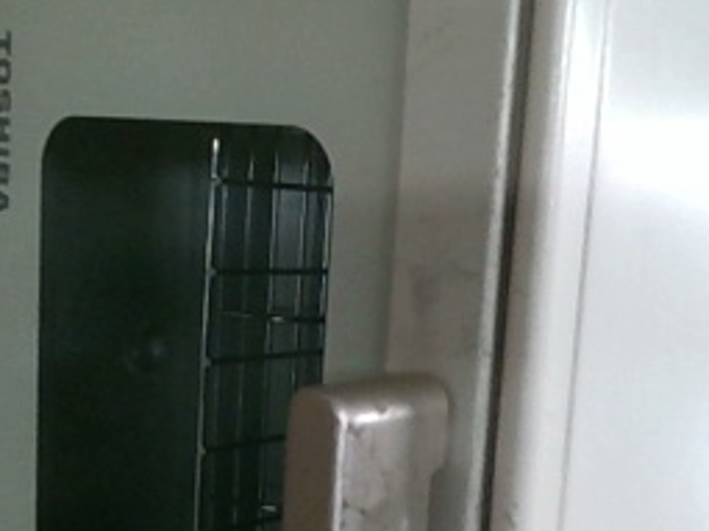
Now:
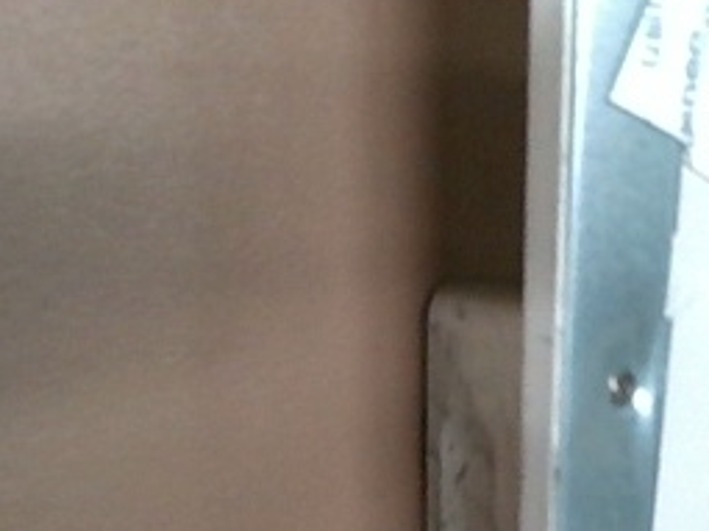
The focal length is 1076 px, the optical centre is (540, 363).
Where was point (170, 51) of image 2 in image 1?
out of view
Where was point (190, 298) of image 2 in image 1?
out of view
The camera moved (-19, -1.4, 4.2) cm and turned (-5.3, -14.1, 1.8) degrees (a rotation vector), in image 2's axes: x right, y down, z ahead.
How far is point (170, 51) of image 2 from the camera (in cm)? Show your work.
Same point in image 1: out of view, so can't triangulate
Depth by eye ≈ 12.9 cm
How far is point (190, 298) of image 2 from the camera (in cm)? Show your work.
Same point in image 1: out of view, so can't triangulate
Depth by eye ≈ 13.7 cm
